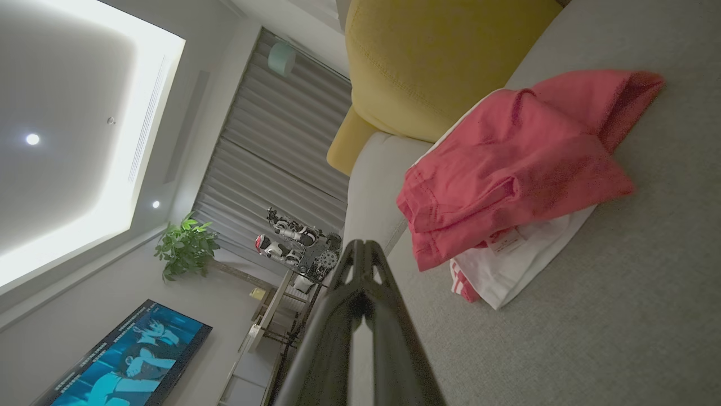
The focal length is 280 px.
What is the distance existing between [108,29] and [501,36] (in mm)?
2855

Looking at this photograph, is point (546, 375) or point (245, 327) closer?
point (546, 375)

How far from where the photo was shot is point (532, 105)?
21.6cm

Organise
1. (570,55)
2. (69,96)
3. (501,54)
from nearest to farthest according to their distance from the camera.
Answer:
(570,55) < (501,54) < (69,96)

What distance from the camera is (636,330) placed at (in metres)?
0.138

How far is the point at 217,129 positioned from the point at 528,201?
160.62 inches

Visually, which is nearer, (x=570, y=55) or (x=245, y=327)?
(x=570, y=55)

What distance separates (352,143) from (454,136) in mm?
2653

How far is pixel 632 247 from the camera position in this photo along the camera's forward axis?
154 mm

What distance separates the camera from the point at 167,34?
8.009 feet

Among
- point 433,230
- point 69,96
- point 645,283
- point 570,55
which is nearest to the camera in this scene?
point 645,283

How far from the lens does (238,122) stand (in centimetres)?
359.0

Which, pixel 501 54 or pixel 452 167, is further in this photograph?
pixel 501 54

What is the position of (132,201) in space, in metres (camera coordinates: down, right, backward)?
(-0.265, -2.419, -2.886)

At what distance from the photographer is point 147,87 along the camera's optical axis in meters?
2.559

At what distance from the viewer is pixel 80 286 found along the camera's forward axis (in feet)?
8.199

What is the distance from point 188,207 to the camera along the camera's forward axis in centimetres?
386.0

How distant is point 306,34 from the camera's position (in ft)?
7.485

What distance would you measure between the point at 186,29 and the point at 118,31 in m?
0.693

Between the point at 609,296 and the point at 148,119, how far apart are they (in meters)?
3.535

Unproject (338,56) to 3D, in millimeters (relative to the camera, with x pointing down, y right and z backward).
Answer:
(-1445, -196, -2355)

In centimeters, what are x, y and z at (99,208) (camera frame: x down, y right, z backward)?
(-17.8, -261.7, -270.2)

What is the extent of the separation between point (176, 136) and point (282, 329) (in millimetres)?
2564
